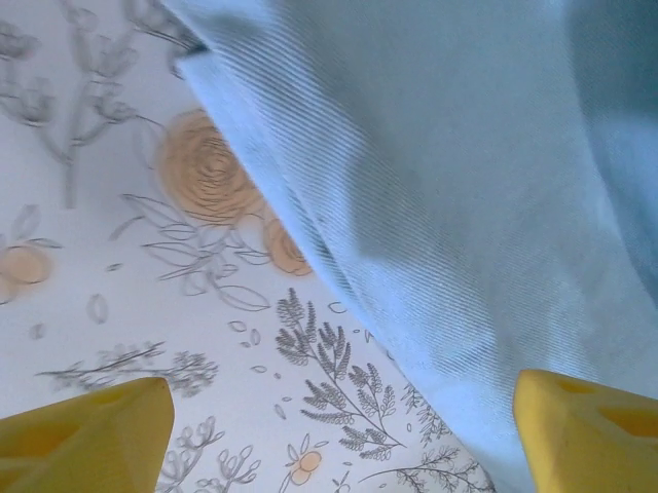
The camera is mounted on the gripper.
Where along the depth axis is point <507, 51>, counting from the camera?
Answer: I'd say 17.7 centimetres.
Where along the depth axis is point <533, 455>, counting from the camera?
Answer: I'd say 8.6 centimetres.
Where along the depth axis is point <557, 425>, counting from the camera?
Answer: I'd say 7.6 centimetres.
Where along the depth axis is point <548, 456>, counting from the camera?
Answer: I'd say 7.9 centimetres.
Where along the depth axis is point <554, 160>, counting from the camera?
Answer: I'd say 19.7 centimetres.
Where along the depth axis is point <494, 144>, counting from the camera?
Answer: I'd say 18.4 centimetres.
